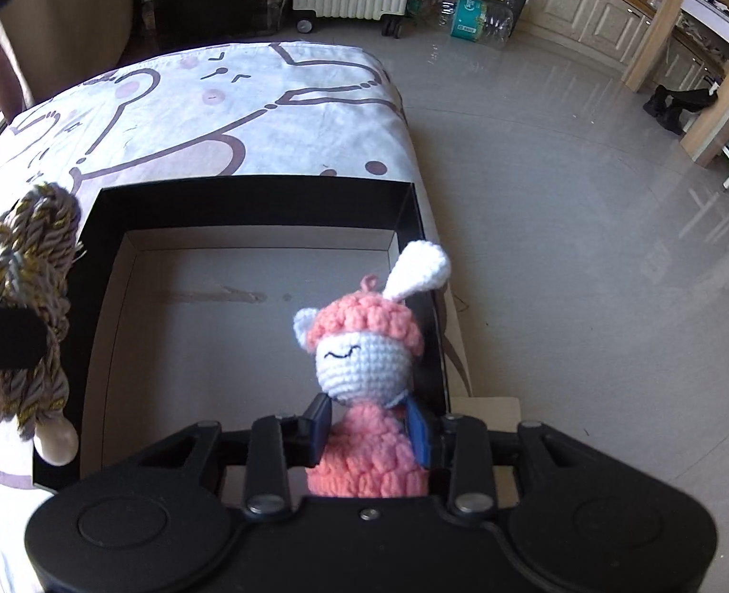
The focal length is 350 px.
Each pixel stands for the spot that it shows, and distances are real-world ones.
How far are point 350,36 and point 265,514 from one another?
3.864ft

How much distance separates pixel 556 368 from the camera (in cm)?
41.4

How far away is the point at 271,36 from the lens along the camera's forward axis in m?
0.845

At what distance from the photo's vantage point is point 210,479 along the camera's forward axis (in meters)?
0.066

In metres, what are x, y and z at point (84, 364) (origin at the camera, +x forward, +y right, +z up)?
(0.156, -0.163, -0.037)

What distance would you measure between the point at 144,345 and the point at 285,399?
10.3cm

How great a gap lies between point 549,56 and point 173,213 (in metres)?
1.588

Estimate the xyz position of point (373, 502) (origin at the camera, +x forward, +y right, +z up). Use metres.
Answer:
(0.056, 0.001, -0.037)

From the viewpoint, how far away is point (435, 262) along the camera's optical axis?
0.116 m

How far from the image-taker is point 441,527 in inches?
1.92

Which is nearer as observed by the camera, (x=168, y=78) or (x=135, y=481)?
(x=135, y=481)

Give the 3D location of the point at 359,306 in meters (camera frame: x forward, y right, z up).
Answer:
(0.130, -0.002, -0.004)

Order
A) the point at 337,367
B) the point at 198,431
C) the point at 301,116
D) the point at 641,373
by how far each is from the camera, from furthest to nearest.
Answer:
the point at 641,373 > the point at 301,116 > the point at 337,367 > the point at 198,431

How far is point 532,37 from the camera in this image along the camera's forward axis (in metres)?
1.212

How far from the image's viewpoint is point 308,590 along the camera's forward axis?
36mm

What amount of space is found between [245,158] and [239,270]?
125 millimetres

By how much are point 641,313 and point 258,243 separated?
0.610 metres

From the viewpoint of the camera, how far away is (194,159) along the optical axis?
287 mm

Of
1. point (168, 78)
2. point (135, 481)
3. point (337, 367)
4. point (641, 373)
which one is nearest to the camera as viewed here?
point (135, 481)

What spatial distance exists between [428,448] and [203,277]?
0.637 ft

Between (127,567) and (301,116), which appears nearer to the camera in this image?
(127,567)

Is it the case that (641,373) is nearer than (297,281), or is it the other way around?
(297,281)

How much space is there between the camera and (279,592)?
3.5cm
